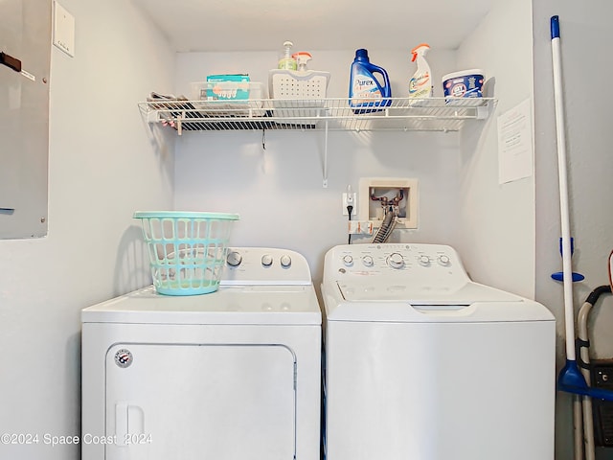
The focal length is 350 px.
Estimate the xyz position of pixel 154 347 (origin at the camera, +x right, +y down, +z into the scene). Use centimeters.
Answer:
(-45, 35, 103)

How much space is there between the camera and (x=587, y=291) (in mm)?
1200

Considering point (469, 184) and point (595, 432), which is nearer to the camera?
point (595, 432)

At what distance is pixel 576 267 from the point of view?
1198mm

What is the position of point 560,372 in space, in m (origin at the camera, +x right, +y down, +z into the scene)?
(0.85, 0.48, 1.17)

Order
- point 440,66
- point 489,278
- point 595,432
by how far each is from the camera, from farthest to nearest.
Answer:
point 440,66 > point 489,278 > point 595,432

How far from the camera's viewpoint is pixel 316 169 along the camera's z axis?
186cm

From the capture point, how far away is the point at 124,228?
54.4 inches

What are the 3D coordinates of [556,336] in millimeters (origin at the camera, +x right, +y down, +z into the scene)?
(863, 368, 1200)

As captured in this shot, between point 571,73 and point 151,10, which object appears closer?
point 571,73

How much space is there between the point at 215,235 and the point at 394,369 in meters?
0.96

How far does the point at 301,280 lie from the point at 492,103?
1130mm

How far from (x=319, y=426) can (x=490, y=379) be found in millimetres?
523

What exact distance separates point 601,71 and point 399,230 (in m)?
0.99

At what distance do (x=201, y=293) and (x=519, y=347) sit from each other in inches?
42.5

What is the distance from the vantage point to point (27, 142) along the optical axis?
35.2 inches

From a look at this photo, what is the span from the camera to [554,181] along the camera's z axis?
1201mm

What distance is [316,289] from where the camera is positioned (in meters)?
1.85

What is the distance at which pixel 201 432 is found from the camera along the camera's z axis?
103cm

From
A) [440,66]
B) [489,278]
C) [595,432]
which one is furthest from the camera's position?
[440,66]

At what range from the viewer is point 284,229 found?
187cm

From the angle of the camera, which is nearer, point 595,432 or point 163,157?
point 595,432

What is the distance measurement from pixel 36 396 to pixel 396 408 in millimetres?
998
